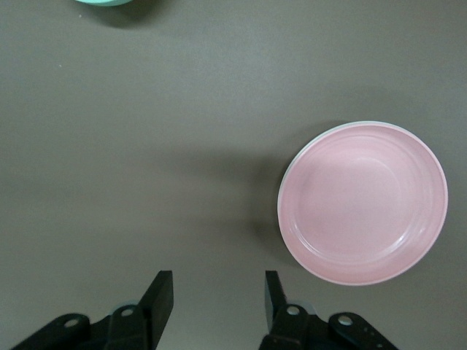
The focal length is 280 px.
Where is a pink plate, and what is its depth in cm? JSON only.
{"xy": [362, 204], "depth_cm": 34.7}
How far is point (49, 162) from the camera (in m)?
0.354
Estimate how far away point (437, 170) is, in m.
0.320
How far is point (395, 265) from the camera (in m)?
0.352
